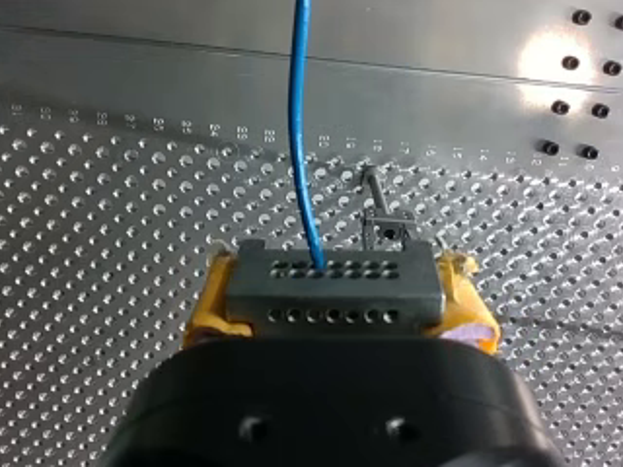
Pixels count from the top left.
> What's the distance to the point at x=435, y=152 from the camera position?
0.429 meters.
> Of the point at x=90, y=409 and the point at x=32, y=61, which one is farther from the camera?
The point at x=90, y=409.
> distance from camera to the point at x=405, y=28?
0.399 meters.
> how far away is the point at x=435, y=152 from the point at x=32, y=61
0.289 meters.
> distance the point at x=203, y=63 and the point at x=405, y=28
0.141 meters.
